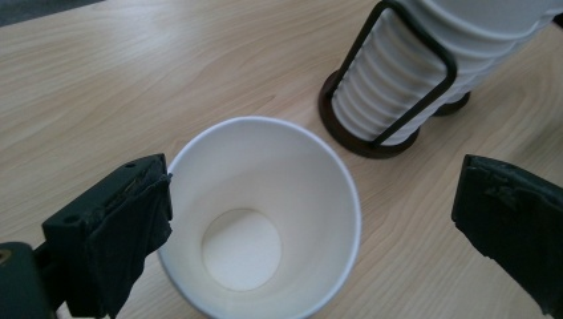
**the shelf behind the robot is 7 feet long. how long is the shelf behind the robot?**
7 feet

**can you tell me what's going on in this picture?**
a robot gripper is over a wooden-looking table with an empty white cup between its fingers and a stack of white cups in a dark holder behind it.

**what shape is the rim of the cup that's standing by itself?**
round, like a circle

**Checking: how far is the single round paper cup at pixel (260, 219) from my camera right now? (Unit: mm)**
227

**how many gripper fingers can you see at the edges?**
there are two gripper fingers in view.

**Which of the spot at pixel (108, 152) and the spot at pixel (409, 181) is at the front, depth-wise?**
spot at pixel (108, 152)

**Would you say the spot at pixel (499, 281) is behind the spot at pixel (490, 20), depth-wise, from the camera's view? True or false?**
True.

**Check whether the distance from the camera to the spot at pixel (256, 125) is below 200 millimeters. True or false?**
True.

